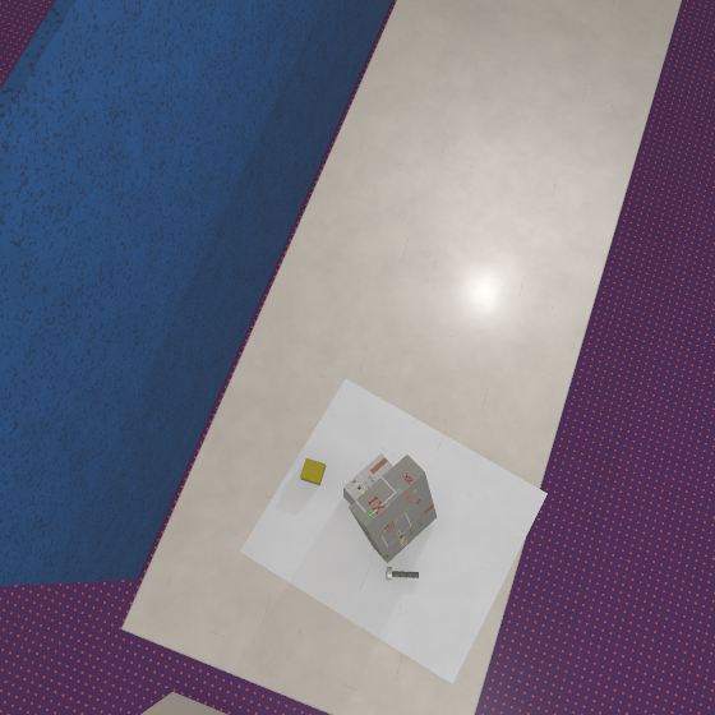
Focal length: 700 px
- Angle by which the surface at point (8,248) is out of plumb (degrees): 0
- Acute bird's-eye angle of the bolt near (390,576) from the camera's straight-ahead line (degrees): 90
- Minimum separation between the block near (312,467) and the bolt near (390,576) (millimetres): 160
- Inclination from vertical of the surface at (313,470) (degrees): 90
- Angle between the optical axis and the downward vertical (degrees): 17
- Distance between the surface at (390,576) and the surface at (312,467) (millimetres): 198
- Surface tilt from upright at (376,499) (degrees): 73
